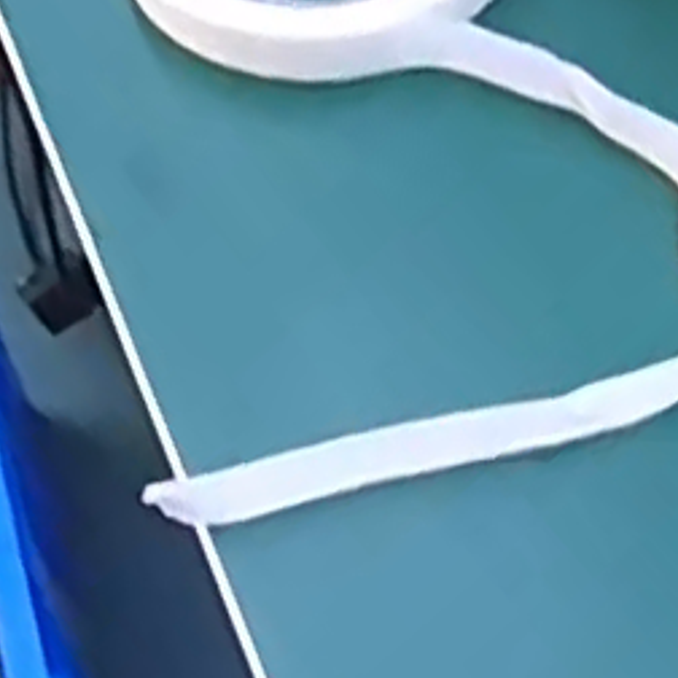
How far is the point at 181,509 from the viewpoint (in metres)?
0.274

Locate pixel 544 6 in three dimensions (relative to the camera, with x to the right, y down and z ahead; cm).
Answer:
(4.7, -7.5, 34.3)

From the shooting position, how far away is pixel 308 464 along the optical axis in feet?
0.903

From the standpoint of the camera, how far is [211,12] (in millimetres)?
330

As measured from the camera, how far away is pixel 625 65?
34.6 centimetres

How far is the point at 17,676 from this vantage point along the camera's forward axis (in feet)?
2.141

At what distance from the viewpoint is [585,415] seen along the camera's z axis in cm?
28.0

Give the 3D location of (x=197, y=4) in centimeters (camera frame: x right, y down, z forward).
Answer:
(-3.0, -7.2, 33.2)

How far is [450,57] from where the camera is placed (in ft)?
1.060

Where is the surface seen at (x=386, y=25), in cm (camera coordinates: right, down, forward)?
(1.0, -6.6, 32.3)

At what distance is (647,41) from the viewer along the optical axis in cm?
34.4

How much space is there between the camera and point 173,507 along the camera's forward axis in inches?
10.77
